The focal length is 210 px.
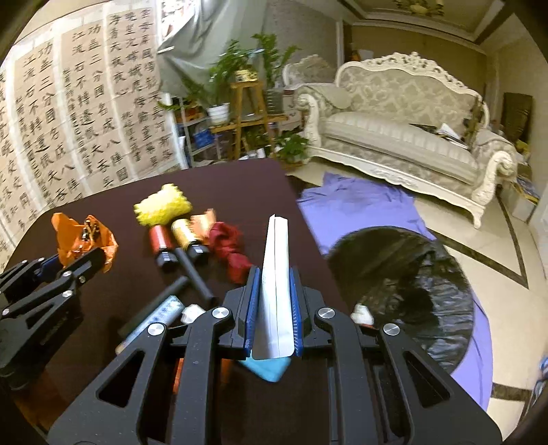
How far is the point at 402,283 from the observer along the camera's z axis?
350 mm

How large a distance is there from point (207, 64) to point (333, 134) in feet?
3.525

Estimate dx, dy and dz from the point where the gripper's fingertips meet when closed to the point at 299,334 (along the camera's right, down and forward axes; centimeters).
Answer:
(0.8, 0.6, -5.9)

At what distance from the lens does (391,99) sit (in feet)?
4.960

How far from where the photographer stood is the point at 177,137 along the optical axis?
1.158m

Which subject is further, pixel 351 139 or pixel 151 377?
pixel 351 139

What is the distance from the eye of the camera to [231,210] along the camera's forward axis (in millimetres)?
296

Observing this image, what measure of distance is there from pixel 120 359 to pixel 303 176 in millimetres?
1678

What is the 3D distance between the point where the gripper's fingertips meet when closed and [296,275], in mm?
24

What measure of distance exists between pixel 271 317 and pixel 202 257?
0.140 metres

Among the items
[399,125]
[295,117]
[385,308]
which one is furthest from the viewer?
[295,117]

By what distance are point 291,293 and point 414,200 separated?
161.1 centimetres

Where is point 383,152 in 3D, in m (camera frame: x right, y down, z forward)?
(0.783, -0.501, 1.333)

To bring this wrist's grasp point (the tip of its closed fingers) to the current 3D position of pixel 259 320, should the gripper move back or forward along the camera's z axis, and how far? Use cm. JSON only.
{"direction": "back", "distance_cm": 3.5}

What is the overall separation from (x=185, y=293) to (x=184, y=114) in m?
1.465

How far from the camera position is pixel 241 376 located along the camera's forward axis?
0.129m

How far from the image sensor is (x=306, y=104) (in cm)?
152.0

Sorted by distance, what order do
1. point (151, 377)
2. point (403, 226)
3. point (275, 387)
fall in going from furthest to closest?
point (403, 226) → point (275, 387) → point (151, 377)

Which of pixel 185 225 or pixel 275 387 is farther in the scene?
pixel 185 225

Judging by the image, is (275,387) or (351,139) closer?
(275,387)

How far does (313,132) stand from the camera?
160.6cm

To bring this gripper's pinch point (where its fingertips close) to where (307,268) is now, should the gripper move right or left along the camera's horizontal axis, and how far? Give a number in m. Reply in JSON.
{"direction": "right", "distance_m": 0.031}

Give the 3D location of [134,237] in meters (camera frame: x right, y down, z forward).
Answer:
(-0.205, 0.023, 0.258)

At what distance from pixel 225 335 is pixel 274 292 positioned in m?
0.040

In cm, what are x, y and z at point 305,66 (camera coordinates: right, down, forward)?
(48.4, -248.1, 269.4)

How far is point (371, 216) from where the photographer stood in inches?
47.79

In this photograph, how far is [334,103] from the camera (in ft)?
4.999
